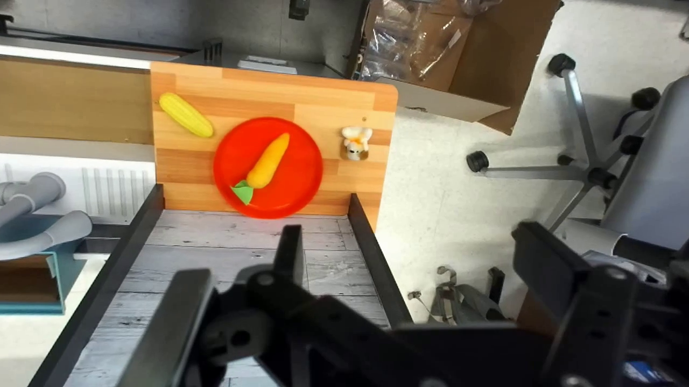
Quick one: the red plate or the yellow toy corn at column 180, row 110, which is farther out from the camera? Format: JSON
=> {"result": "red plate"}
Planning a pinch grasp on the red plate: how wide is it, in centimetres? Format: JSON
=> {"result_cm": 18.0}
quick check: the cardboard box at column 515, row 26 or the plush toy at column 357, row 135 closer to cam? Format: JSON
=> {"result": "plush toy"}
what is distance between the cardboard box at column 515, row 26 and the yellow toy corn at column 180, row 110
Measure in centimetres. Format: JSON
=> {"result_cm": 80.9}
